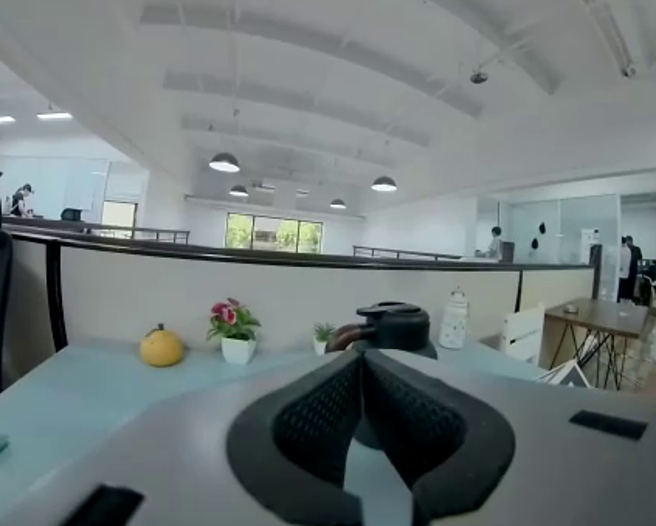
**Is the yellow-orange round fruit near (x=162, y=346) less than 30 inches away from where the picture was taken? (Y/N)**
Y

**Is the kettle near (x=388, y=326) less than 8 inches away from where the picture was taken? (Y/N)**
N

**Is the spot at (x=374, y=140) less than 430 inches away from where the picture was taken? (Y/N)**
Y

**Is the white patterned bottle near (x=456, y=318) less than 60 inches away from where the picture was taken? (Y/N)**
Y

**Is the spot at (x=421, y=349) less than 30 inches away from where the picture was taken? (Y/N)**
Y

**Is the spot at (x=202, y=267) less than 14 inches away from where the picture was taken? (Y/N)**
N

